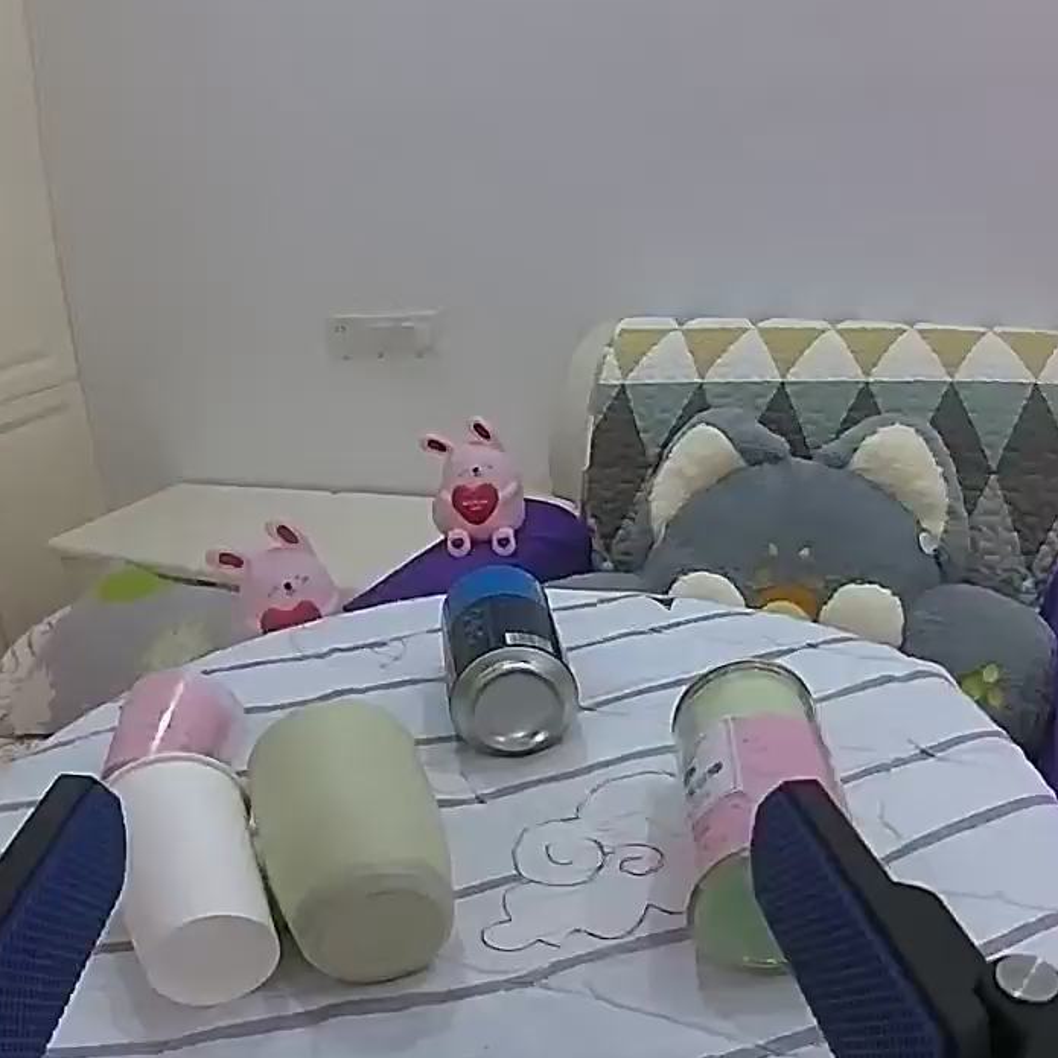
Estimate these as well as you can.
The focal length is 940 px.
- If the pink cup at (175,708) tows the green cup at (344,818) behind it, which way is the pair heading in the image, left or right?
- left
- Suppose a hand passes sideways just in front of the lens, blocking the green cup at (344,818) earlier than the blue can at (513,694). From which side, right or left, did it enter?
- left
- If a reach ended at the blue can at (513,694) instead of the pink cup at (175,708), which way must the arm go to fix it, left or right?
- left
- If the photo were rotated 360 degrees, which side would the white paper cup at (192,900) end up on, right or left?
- left
